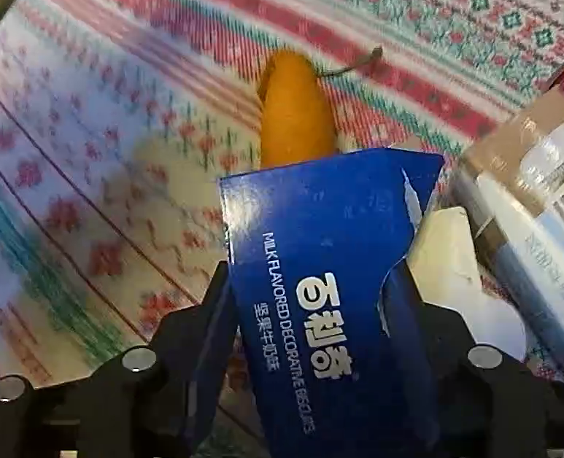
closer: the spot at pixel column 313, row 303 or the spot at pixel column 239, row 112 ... the spot at pixel column 313, row 303
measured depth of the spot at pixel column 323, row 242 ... 114 millimetres
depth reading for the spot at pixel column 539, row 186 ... 110 millimetres
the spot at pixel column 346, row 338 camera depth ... 108 millimetres
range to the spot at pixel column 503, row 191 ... 113 millimetres
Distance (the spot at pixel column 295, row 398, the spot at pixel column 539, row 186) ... 86 millimetres
